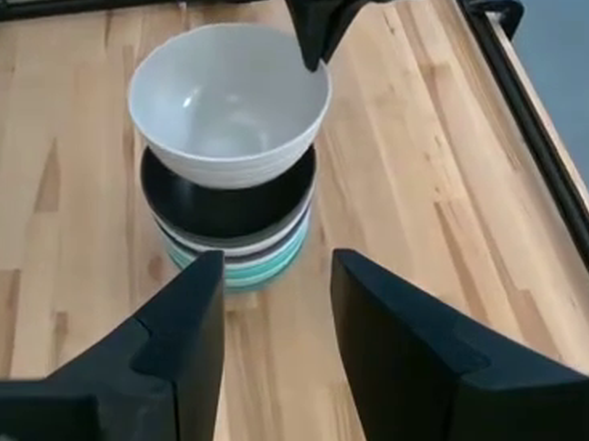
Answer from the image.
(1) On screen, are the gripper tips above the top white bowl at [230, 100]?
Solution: no
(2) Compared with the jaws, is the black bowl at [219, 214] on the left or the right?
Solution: left
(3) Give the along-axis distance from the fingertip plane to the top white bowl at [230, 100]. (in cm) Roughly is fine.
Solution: 35 cm
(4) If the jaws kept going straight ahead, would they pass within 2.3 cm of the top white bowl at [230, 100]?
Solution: no
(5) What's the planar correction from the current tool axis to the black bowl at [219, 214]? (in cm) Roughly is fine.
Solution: 2 cm left, then 12 cm down
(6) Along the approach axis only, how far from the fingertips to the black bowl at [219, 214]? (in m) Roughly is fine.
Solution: 0.29 m
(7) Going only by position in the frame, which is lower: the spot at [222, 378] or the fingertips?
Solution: the spot at [222, 378]
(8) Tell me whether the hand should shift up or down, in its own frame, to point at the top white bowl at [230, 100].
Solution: down
